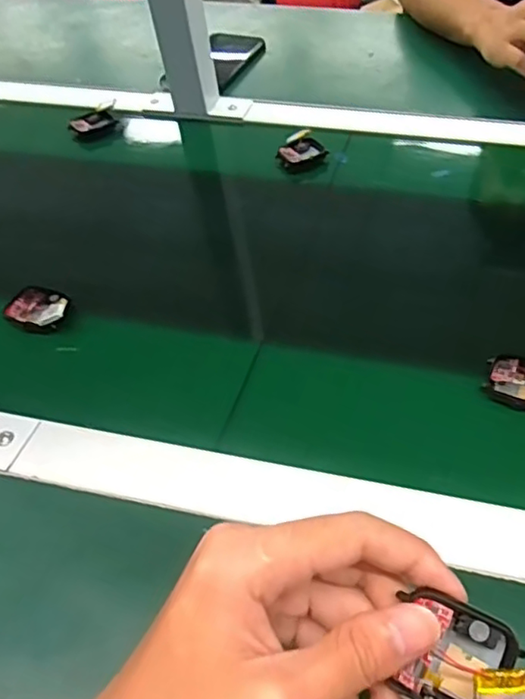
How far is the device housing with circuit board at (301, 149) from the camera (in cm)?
60.0
